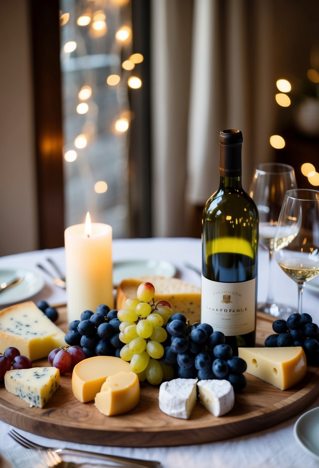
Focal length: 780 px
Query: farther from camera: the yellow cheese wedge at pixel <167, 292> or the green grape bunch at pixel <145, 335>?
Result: the yellow cheese wedge
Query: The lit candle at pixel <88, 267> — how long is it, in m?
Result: roughly 0.153 metres
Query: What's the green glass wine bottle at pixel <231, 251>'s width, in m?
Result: roughly 0.070 metres
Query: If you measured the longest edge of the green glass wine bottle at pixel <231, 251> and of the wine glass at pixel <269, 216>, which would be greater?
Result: the green glass wine bottle
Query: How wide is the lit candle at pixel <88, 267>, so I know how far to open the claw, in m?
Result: roughly 0.064 metres
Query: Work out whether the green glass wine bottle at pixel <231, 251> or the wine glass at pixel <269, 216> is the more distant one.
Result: the wine glass
